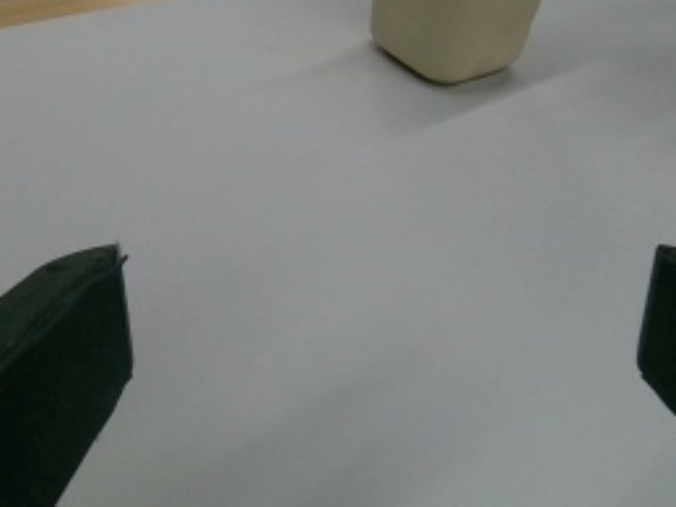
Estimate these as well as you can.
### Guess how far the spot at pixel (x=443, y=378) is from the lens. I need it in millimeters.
about 199 millimeters

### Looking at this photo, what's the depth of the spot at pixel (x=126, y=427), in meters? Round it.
about 0.17 meters

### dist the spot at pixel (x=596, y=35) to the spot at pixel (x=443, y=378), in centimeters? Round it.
about 34 centimeters

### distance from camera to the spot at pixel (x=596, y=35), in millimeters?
about 421 millimeters

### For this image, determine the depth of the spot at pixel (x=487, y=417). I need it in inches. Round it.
about 8 inches

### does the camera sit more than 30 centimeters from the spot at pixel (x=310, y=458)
nope

